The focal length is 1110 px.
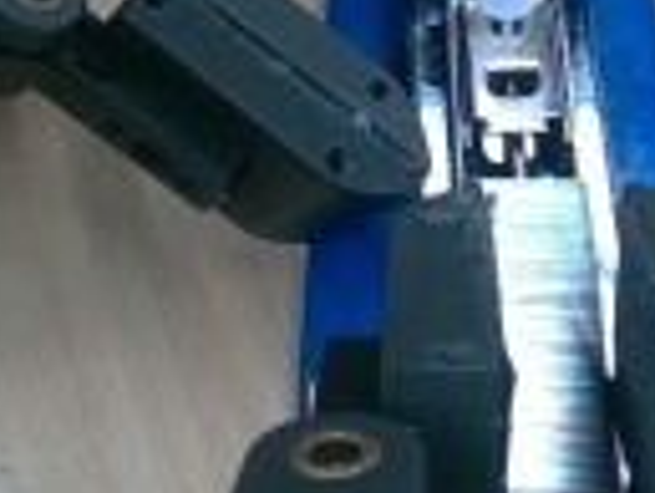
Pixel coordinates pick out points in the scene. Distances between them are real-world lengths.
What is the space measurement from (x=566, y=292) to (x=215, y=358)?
69mm

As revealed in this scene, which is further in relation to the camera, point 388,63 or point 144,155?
point 388,63

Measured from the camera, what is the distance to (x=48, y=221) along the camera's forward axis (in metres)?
0.17

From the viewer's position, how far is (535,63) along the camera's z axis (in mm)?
126

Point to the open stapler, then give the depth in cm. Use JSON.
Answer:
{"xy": [510, 2], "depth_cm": 13.5}

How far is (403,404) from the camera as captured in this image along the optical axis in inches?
2.78

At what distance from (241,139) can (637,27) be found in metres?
0.07

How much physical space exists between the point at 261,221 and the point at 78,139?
4.9 cm

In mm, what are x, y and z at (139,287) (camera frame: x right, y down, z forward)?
(-26, 6, 161)

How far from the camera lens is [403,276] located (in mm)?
79

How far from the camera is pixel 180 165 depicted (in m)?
0.13

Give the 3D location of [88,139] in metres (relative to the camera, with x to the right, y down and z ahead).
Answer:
(-0.035, -0.016, 0.173)

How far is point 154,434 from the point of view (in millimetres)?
152

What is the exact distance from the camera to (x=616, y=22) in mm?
158

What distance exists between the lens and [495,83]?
12.6 cm

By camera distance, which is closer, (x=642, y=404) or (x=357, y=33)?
(x=642, y=404)

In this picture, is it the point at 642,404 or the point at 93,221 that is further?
the point at 93,221

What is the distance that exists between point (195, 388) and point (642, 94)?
0.07m
